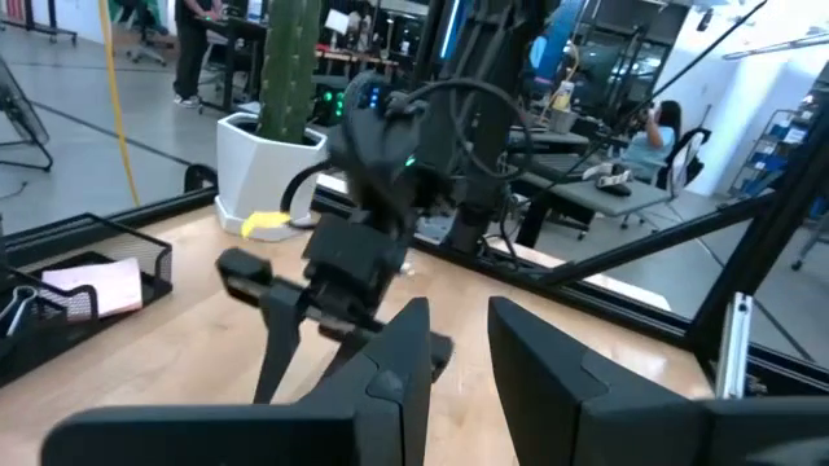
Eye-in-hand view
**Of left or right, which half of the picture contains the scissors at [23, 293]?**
left

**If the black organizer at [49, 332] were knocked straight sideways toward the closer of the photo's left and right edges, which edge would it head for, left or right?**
left

